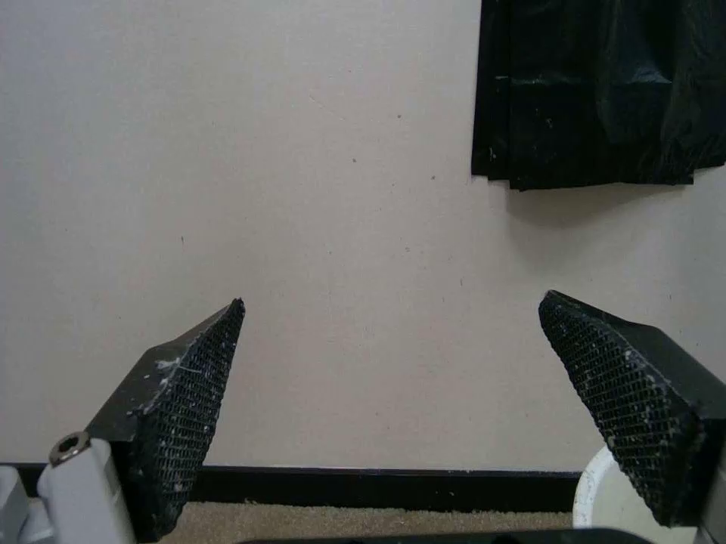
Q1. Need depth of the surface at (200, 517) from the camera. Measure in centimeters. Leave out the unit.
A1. 62.4

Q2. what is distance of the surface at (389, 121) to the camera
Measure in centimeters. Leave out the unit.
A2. 48.6

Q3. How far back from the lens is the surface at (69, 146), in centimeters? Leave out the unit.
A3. 52.9

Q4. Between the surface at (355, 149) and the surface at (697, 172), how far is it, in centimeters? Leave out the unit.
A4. 43.9

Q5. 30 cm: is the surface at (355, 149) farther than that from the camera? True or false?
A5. true

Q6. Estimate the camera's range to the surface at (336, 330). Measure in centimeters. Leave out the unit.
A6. 55.2

